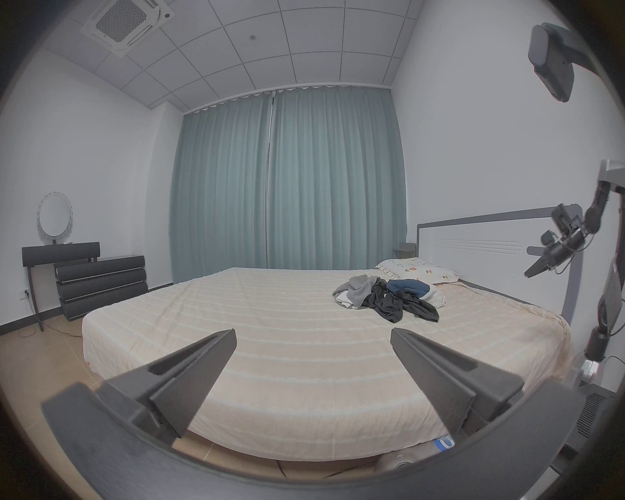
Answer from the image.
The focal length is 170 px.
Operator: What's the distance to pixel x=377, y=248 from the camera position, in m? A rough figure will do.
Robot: 1.94
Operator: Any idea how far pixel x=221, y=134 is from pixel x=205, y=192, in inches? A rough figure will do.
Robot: 34
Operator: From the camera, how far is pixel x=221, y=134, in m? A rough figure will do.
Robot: 1.95
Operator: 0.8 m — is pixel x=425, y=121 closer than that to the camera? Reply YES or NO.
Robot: NO.
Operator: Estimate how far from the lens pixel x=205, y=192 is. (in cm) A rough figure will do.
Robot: 202
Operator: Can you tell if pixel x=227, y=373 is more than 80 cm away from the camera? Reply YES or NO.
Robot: NO.
